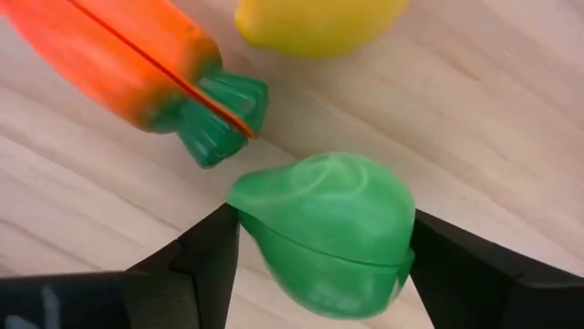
The green fruit is roughly 47mm across.
As far as I can tell, the green fruit is 81mm from the camera.
